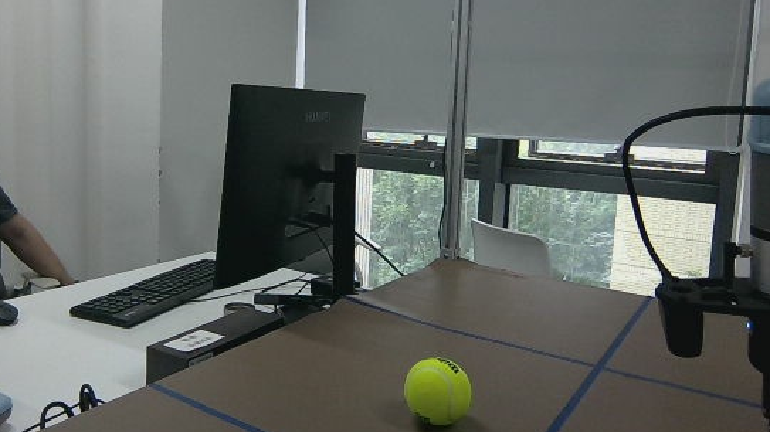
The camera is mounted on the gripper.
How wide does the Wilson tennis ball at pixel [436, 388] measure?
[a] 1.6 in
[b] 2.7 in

[b]

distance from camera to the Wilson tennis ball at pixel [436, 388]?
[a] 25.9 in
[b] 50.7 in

[a]

